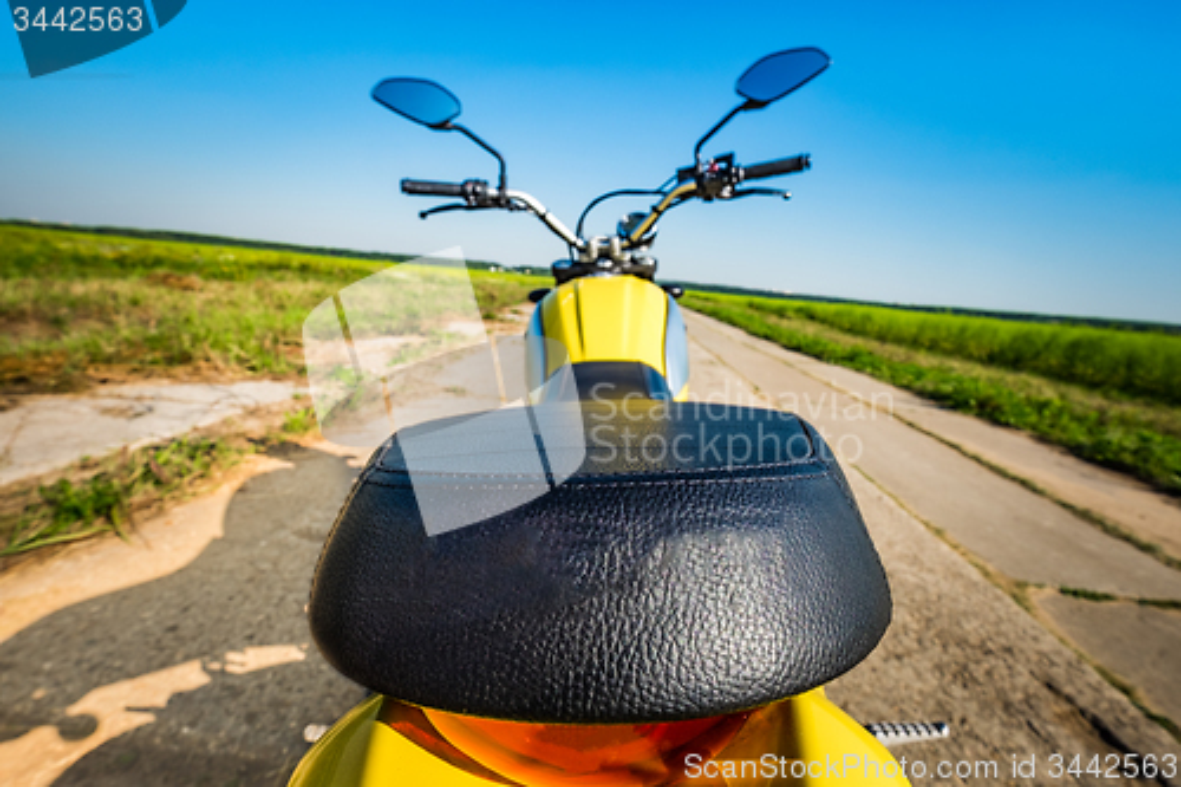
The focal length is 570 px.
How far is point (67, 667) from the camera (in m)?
0.817
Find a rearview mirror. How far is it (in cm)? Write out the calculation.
Location: (780, 74)
Edge pixels: (738, 93), (827, 55)
Size in pixels = √((827 − 738)² + (93 − 55)²) = 97 px
Physical size ≈ 17.7 cm
Distance from the camera = focal length × physical size / size in pixels = 570 × 17.7 / 97 = 104.0 cm
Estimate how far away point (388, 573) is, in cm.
38.5
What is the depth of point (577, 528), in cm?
38.1
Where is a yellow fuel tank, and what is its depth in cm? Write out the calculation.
Location: (615, 327)
Edge pixels: (537, 308), (686, 343)
Size in pixels = √((686 − 537)² + (343 − 308)²) = 153 px
Physical size ≈ 27.3 cm
Distance from the camera = focal length × physical size / size in pixels = 570 × 27.3 / 153 = 101.7 cm
